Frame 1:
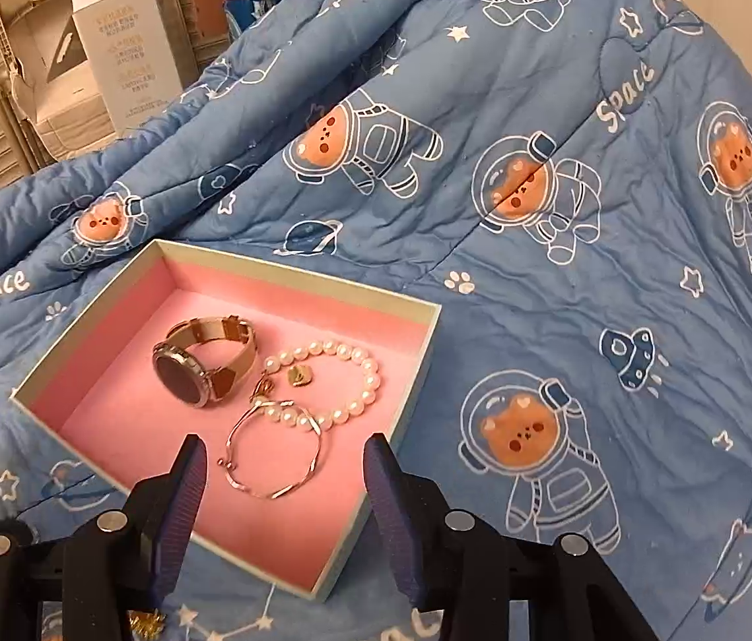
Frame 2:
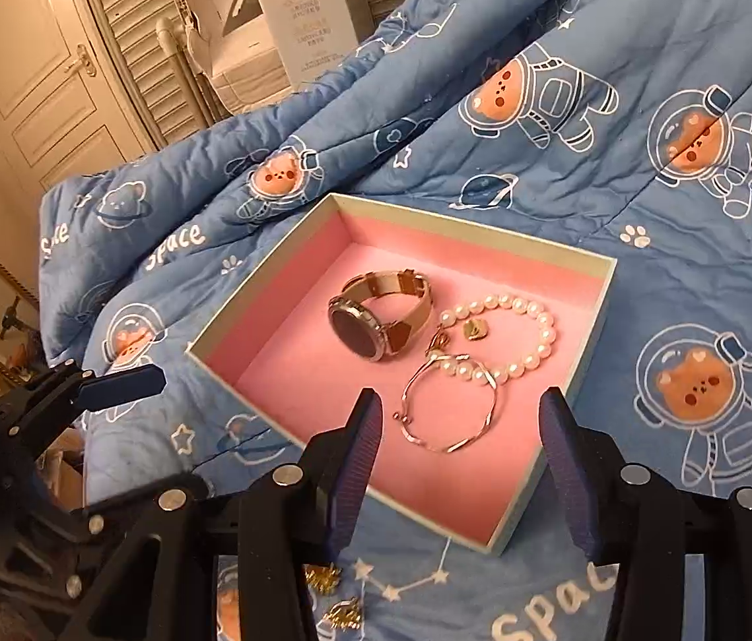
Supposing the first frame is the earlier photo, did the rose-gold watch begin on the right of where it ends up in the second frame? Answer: no
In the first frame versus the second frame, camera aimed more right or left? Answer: right
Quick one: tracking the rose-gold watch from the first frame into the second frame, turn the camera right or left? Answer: right
